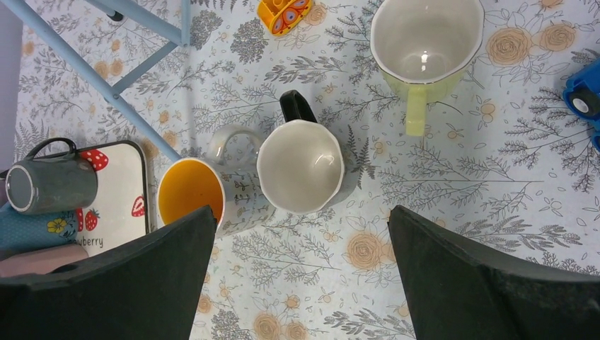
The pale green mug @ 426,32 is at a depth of 0.32m.
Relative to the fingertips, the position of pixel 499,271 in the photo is lower.
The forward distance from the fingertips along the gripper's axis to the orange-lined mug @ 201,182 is 0.14m.
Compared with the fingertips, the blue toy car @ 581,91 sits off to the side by 0.23m to the right.
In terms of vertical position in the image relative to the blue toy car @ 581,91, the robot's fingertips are further down.
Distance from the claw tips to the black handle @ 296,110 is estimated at 0.16m.
